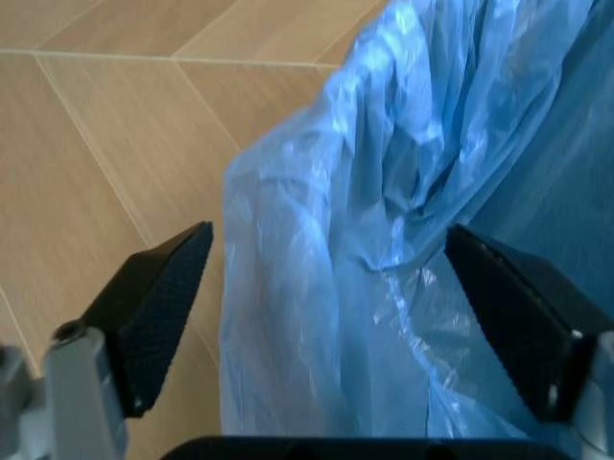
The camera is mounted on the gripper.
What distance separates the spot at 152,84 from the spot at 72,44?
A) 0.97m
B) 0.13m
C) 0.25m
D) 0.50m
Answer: B)
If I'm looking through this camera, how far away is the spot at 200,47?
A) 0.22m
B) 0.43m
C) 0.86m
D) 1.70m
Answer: B)
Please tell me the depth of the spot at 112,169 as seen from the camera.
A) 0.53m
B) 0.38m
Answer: B)
